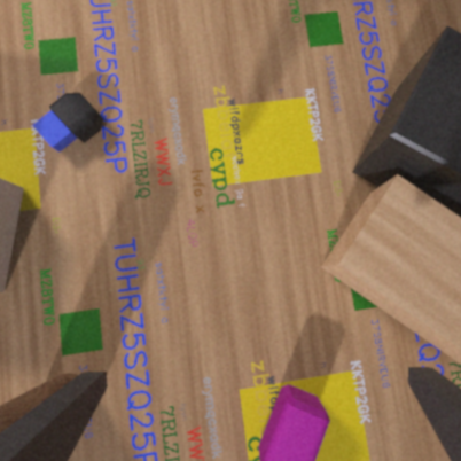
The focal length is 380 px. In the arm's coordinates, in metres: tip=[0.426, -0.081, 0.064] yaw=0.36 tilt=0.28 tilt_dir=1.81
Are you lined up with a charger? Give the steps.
Charger: at (290, 443)
Spot straight below the gripper: (252, 334)
Gap right in the image ~ 0.017 m
Gap up in the image ~ -0.044 m
Image right, in the arm's axes = (cos(yaw), sin(yaw)) = (cos(0.36), sin(0.36)) = (0.936, 0.352)
Image up, in the arm's axes = (-sin(yaw), cos(yaw)) = (-0.352, 0.936)
Move = gap right * image right + gap up * image up = 0.017 * (0.936, 0.352) + (-0.044) * (-0.352, 0.936) = (0.031, -0.035) m
Goal = tip + move = (0.426, -0.081) + (0.031, -0.035) = (0.457, -0.116) m
Distance to move = sqrt(0.031**2 + (-0.035)**2) = 0.047 m
Lined up (within 0.02 m)? 0.047 >= 0.02, so no
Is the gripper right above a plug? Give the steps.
Plug: at (69, 122)
Spot straight below the gripper: (252, 334)
Gap right in the image ~ -0.097 m
Gap up in the image ~ 0.114 m
Image right, in the arm's axes = (cos(yaw), sin(yaw)) = (cos(0.36), sin(0.36)) = (0.936, 0.352)
Image up, in the arm's axes = (-sin(yaw), cos(yaw)) = (-0.352, 0.936)
Move = gap right * image right + gap up * image up = -0.097 * (0.936, 0.352) + 0.114 * (-0.352, 0.936) = (-0.131, 0.073) m
Goal = tip + move = (0.426, -0.081) + (-0.131, 0.073) = (0.295, -0.008) m
Distance to move = sqrt((-0.131)**2 + 0.073**2) = 0.150 m
Lined up (within 0.02 m)? 0.150 >= 0.02, so no
